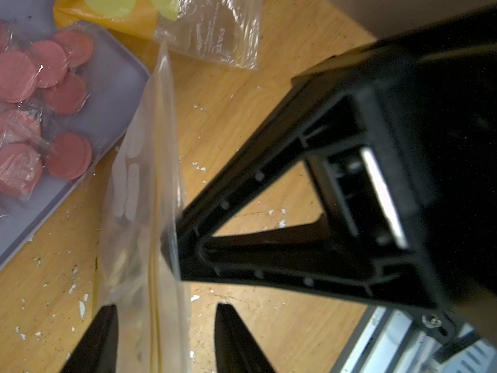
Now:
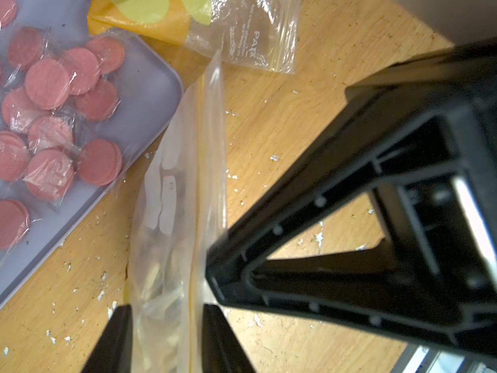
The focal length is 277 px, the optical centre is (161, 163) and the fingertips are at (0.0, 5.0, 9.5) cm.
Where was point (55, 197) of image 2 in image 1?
[23, 191]
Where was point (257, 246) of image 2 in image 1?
[208, 221]
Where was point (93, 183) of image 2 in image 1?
[63, 177]
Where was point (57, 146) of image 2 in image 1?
[24, 140]
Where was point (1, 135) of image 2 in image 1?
out of view
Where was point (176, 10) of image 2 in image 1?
[143, 5]
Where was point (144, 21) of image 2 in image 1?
[111, 15]
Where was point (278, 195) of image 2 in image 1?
[226, 174]
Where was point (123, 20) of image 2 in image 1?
[90, 13]
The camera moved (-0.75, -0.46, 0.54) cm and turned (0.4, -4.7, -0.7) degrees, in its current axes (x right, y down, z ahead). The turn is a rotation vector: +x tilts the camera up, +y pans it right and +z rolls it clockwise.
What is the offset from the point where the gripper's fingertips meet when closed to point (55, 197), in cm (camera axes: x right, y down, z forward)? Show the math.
In image 1: (23, 191)
Lens distortion: small
With the camera's turn undone = (23, 191) rotated by (-0.4, 4.7, 0.7) degrees = (50, 190)
Disparity in y = 190 - 197 = -7 px, too small to triangulate
Depth ≈ 26.7 cm
Right of the camera ≈ -10.3 cm
Down from the camera ≈ 3.1 cm
From the fingertips = (right, down, depth) - fingertips = (-10.3, 3.1, 26.7) - (0.0, 5.0, 9.5) = (-10.3, -1.9, 17.2) cm
Between the fingers? no
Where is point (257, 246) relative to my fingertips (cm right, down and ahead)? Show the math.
In image 1: (208, 221)
Lens distortion: small
With the camera's turn undone = (208, 221) rotated by (-0.4, 4.7, 0.7) degrees = (231, 225)
Disparity in x = 231 - 257 = -26 px
Pixels from centre = 231 - 161 = 70 px
Depth = (focal length × move right - pixels from centre × move ahead) / disparity = (277 × (-0.75) - 70 × 0.54) / (-26) = (-207.75 - 37.8) / (-26) = -245.55 / (-26) = 9.4 cm
Right of the camera = (x - centre x) × depth / focal length = (257 - 161) × 9.4 / 277 = 3.3 cm
Down from the camera = (y - centre y) × depth / focal length = (246 - 163) × 9.4 / 277 = 2.8 cm
From the fingertips = (right, down, depth) - fingertips = (3.3, 2.8, 9.4) - (0.0, 5.0, 9.5) = (3.3, -2.2, -0.1) cm
Between the fingers? no
